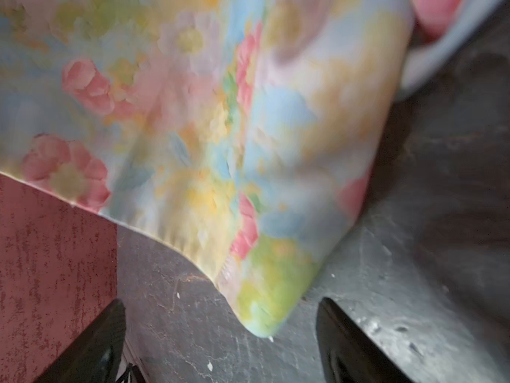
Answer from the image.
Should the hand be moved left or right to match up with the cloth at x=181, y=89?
Left!
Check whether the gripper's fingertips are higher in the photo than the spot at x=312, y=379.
Yes.
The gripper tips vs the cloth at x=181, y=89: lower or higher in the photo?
In the photo, the gripper tips appear lower than the cloth at x=181, y=89.
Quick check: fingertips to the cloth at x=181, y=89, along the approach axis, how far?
That'd be 139 mm.
